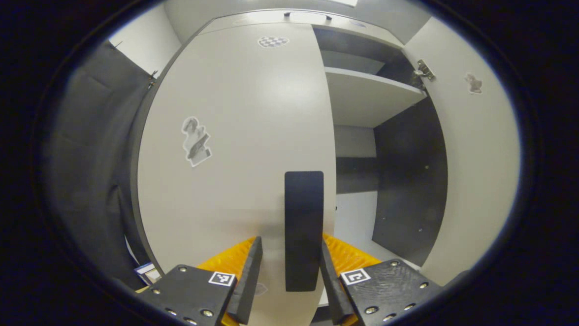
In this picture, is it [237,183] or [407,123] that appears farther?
[407,123]

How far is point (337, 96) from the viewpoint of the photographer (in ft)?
1.114

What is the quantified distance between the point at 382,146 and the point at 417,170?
0.579 feet

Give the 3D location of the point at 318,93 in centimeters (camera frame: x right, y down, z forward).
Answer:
(3.3, -8.7, 15.8)

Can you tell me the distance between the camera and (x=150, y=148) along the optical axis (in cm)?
14.5

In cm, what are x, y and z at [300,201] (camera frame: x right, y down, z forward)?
(0.8, 2.9, 10.3)

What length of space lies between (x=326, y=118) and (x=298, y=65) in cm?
9.3

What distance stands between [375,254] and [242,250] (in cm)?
43.1

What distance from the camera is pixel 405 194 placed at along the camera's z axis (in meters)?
0.323

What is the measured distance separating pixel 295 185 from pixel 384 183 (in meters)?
0.444

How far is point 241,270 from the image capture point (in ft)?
0.248

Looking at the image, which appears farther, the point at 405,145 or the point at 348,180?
the point at 348,180

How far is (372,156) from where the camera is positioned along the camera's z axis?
478 millimetres

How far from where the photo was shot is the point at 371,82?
0.248 meters

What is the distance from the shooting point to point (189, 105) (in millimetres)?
154

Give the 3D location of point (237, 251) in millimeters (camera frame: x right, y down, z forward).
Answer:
(-41, 80, 102)

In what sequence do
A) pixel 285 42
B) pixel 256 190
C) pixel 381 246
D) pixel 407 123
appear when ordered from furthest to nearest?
pixel 381 246 > pixel 407 123 > pixel 285 42 > pixel 256 190

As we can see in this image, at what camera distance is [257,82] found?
16.0 cm

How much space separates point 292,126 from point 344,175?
0.377 metres

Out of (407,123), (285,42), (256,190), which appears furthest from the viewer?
(407,123)

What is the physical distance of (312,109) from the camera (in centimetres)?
15.5

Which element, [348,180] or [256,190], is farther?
[348,180]

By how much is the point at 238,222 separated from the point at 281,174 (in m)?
0.069
